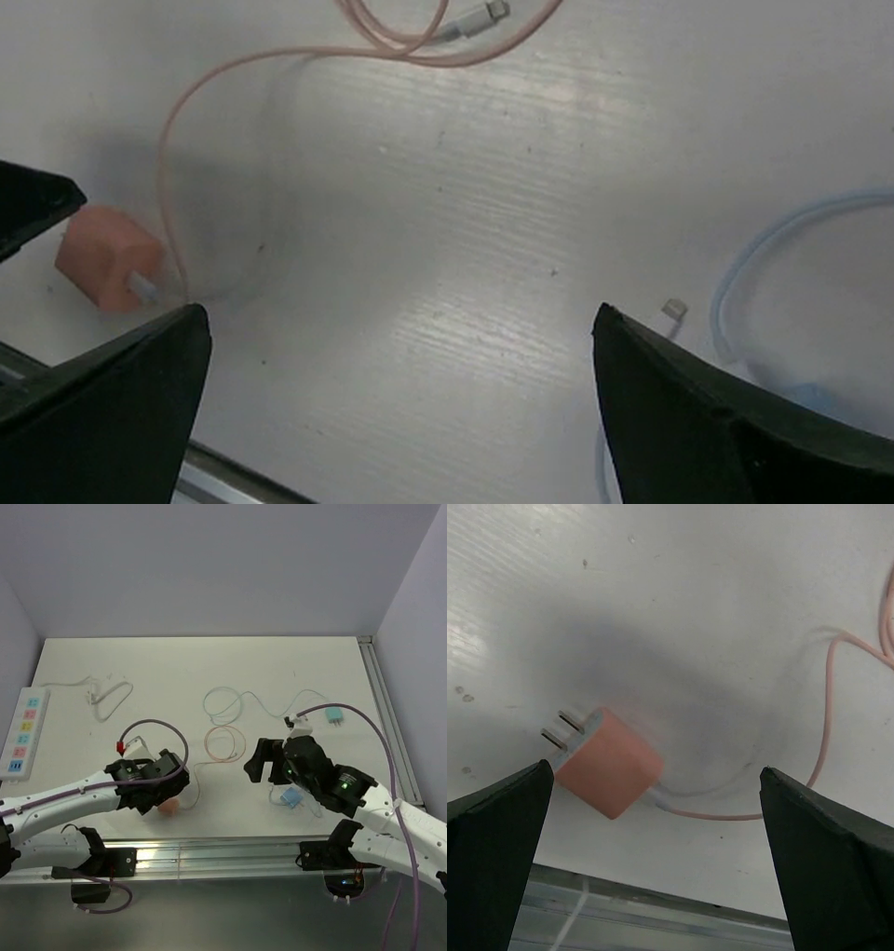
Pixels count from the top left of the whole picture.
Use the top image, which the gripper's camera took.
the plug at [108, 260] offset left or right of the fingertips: 15 centimetres to the left
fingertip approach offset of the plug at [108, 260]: 13 centimetres
